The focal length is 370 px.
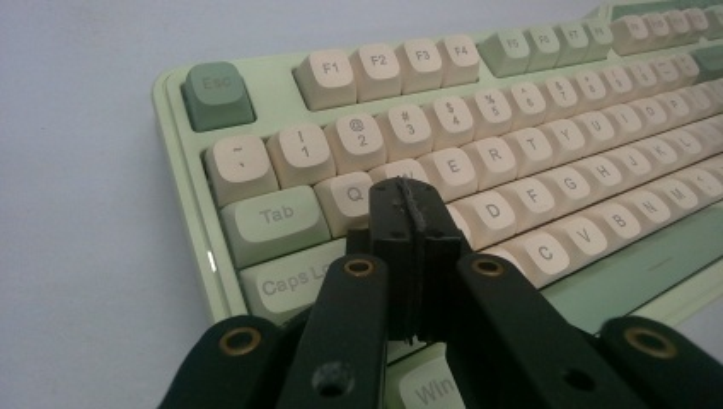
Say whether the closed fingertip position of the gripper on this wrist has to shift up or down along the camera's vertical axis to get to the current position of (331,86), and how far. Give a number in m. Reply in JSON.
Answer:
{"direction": "up", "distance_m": 0.042}

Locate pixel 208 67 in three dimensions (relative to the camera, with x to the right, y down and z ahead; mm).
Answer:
(-46, -42, 112)

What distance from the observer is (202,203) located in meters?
0.104

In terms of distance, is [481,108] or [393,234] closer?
[393,234]

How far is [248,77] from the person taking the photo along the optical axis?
12.7cm

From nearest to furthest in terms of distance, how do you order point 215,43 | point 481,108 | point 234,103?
point 234,103, point 481,108, point 215,43

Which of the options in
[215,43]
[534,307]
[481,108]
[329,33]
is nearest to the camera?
[534,307]

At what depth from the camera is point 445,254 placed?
0.076 metres

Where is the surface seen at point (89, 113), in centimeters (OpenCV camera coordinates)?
(-10.5, -3.5, 14.2)

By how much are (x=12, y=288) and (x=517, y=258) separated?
15.1 cm

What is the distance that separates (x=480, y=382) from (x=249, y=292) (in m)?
0.058

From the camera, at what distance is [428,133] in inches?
4.95

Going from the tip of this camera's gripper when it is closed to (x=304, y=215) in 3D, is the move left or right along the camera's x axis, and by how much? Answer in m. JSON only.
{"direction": "left", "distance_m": 0.026}

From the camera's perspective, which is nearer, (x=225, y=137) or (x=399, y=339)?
(x=399, y=339)

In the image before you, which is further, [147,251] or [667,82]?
[667,82]

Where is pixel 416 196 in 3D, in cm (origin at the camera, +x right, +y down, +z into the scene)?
(1.3, -0.2, 8.9)

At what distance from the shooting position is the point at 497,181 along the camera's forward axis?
5.15 inches

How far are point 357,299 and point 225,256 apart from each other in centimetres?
5.0

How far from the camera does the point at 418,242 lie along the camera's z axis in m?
0.076

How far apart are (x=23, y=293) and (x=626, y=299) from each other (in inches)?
7.33

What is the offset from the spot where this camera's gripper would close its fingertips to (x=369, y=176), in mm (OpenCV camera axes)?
(-8, -11, 4)

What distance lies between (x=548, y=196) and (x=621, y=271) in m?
0.034

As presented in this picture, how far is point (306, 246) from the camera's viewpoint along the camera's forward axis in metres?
0.104

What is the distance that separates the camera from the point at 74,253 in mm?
116

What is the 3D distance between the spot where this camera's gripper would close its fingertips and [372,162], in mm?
19

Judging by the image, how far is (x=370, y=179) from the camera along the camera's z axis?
0.389 feet

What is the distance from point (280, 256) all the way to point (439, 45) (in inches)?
4.09
